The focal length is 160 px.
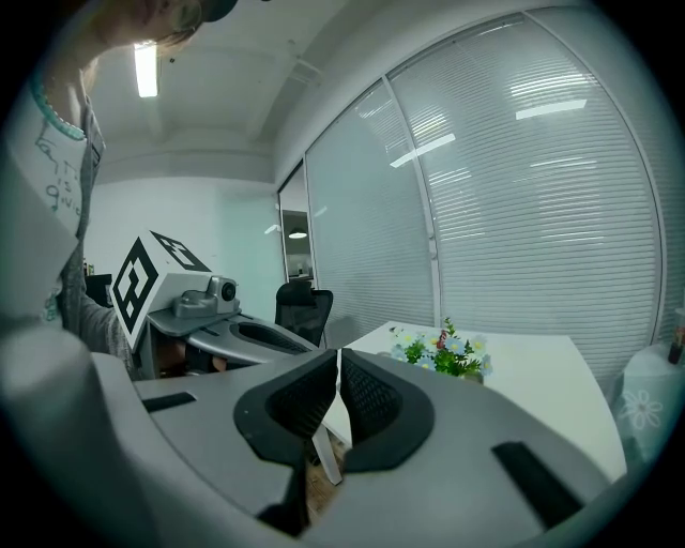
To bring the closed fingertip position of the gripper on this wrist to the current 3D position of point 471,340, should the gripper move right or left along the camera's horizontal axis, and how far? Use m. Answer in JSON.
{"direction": "right", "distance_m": 0.211}

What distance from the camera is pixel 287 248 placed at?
2.283m

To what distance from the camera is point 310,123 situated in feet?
4.562

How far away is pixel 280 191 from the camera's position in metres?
2.222

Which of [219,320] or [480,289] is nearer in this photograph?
[219,320]

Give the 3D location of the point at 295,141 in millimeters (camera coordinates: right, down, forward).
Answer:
(-576, -1607, 1653)

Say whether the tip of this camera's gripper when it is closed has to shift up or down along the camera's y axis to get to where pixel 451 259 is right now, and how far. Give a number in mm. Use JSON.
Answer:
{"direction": "up", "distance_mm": 110}

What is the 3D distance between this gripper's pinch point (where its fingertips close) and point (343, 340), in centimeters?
137.6

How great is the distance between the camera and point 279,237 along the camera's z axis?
2272mm

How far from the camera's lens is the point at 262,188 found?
214.3cm

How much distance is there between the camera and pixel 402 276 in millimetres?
883

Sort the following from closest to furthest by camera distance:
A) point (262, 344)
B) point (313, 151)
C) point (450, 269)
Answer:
1. point (262, 344)
2. point (450, 269)
3. point (313, 151)

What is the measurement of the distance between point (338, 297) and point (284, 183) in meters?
1.804

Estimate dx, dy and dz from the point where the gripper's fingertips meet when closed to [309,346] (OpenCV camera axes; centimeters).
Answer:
(-2.2, 1.4, 3.1)

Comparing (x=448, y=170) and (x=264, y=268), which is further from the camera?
(x=264, y=268)

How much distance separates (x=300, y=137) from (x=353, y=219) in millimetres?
1439

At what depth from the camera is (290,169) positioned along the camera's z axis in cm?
181.6

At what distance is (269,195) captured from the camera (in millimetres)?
2202

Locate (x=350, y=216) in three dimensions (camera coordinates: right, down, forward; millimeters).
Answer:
(58, -398, 1141)

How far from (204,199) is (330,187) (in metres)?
1.736

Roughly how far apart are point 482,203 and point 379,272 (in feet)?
2.168

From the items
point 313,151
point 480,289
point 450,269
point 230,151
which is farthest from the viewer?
point 230,151

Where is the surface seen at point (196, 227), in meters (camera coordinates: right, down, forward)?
(-1.807, -0.547, 1.571)

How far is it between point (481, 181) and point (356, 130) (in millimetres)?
945

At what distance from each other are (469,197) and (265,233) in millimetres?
2287

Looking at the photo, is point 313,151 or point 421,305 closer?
point 421,305

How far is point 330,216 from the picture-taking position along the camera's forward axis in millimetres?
1313
